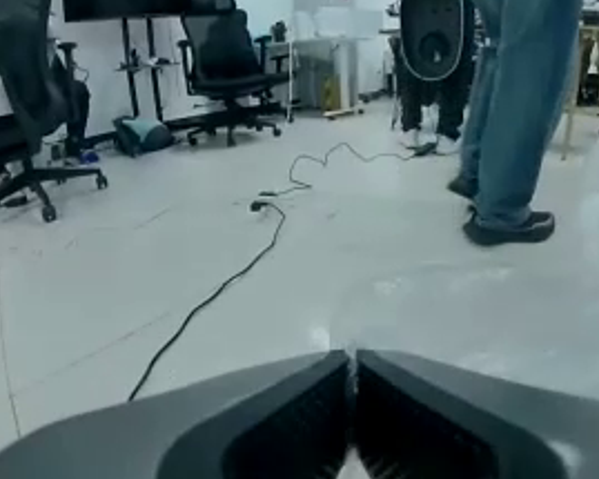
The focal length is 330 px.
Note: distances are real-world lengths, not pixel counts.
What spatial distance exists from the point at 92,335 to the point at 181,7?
2.598 m

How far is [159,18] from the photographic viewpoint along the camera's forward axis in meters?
2.365

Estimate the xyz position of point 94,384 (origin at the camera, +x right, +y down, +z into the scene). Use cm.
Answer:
(-36.7, 26.1, 55.6)

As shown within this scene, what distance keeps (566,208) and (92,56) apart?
317.2 cm

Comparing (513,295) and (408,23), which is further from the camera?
(408,23)

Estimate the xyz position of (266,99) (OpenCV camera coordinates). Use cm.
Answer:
(-33.8, -130.0, 298.5)

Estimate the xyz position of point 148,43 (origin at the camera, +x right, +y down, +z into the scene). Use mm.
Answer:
(-1268, -1525, 2371)

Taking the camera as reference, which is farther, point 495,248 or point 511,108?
point 495,248

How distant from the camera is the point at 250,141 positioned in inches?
89.72

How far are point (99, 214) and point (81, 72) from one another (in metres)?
1.769

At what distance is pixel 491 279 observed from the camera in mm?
689

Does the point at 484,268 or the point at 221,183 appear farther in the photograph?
the point at 221,183

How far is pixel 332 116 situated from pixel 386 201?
6.955ft

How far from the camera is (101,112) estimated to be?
2.462 metres

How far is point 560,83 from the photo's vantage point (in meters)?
0.565

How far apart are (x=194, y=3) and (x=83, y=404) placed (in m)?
2.597

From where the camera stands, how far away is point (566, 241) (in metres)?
0.767

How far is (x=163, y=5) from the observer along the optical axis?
216.8 cm

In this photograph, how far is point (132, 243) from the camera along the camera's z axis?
40.67 inches

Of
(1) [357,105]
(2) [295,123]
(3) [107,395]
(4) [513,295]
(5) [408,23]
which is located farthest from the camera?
(1) [357,105]

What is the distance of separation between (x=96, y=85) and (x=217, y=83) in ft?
3.747

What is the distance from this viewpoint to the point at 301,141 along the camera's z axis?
7.008 feet

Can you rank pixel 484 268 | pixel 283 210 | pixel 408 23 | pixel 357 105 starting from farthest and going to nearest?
pixel 357 105
pixel 408 23
pixel 283 210
pixel 484 268
